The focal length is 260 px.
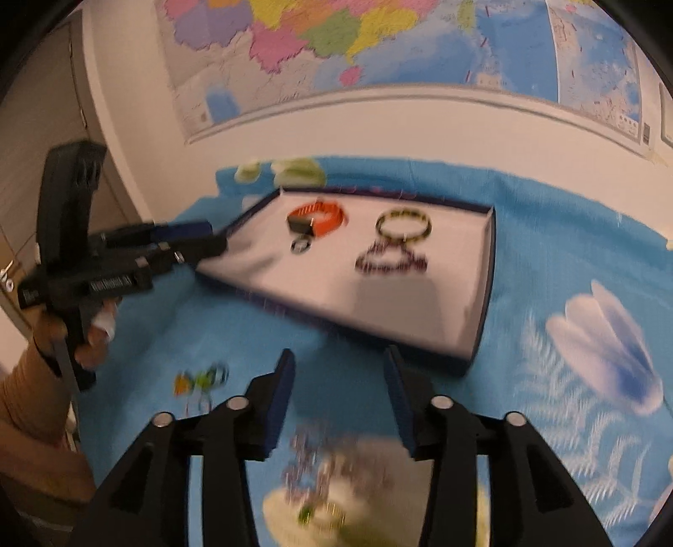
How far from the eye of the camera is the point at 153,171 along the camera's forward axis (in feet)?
2.43

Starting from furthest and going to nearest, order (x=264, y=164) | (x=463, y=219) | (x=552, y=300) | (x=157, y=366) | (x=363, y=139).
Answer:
1. (x=264, y=164)
2. (x=363, y=139)
3. (x=463, y=219)
4. (x=157, y=366)
5. (x=552, y=300)

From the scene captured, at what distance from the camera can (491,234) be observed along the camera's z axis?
21.3 centimetres

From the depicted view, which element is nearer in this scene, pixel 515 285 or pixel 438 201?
pixel 515 285

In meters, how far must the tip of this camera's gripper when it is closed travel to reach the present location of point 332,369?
0.05

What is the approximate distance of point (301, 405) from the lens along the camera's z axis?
160 mm

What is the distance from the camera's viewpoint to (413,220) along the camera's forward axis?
0.28 metres

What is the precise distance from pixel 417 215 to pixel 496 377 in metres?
0.20

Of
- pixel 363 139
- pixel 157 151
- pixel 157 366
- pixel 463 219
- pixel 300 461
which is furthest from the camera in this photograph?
pixel 157 151

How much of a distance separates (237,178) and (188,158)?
25.7 centimetres

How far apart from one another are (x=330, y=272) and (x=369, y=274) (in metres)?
0.04

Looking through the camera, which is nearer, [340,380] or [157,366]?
[340,380]

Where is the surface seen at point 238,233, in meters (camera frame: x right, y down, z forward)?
(-0.130, -0.075, 0.314)

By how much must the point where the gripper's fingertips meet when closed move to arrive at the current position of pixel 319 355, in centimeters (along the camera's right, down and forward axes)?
(-1.5, 1.1, 5.6)

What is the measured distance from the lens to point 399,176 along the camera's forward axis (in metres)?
0.33

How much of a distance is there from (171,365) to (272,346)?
10.8 cm

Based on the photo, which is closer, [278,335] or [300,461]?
[300,461]

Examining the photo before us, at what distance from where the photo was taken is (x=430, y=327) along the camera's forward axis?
183 millimetres

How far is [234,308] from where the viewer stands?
0.24m

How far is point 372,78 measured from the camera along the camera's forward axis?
256 mm

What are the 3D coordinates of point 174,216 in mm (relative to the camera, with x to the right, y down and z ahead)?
(-680, -312, 885)

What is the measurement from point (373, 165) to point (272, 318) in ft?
0.87

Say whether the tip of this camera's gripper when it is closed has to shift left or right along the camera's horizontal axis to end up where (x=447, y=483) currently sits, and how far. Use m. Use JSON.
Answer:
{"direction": "right", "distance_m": 0.024}

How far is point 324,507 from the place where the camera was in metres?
0.11

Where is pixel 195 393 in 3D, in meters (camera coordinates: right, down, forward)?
(-0.117, 0.084, 0.177)

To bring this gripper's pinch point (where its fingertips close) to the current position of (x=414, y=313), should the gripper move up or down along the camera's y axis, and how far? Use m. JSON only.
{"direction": "up", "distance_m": 0.019}

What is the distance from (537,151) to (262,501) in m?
0.43
